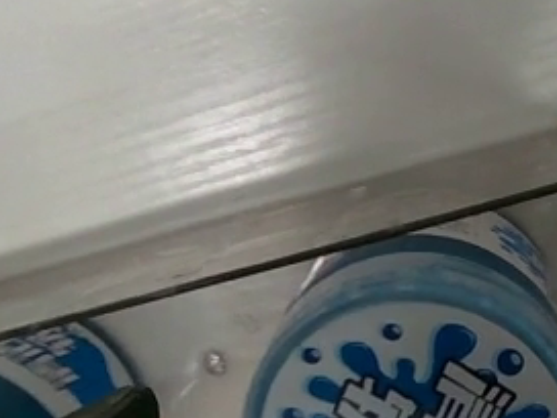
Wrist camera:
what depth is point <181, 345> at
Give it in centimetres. 23.0
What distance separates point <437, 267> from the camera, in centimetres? 14.1
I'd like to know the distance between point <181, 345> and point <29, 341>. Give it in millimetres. 40
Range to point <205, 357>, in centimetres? 22.9
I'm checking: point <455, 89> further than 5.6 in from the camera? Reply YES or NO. YES
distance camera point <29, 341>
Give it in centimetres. 21.4
